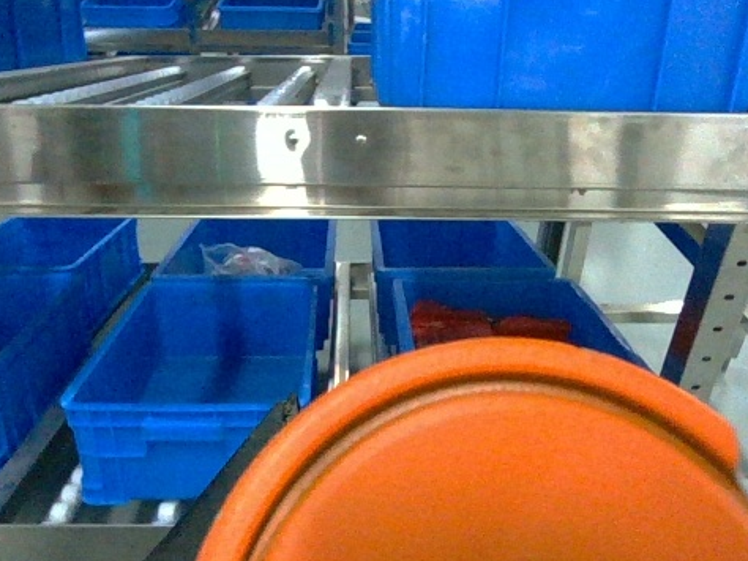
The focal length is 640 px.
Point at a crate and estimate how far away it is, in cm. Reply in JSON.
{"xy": [204, 353], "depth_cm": 122.7}
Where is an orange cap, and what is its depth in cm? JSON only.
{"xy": [508, 453], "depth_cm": 11.1}
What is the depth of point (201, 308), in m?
1.201
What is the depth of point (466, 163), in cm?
54.9
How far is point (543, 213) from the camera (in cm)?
56.9
